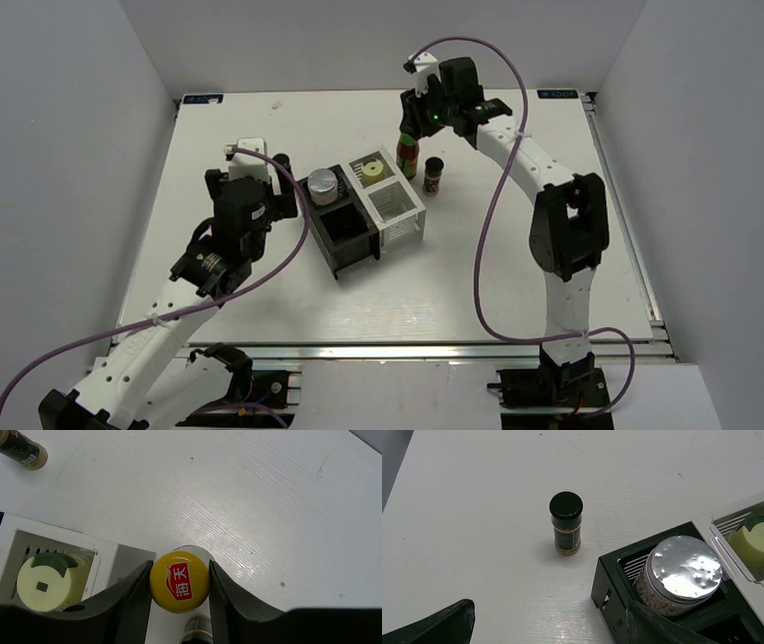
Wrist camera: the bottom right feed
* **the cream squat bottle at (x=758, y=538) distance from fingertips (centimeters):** 24.5
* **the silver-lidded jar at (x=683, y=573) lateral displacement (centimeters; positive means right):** +10.4
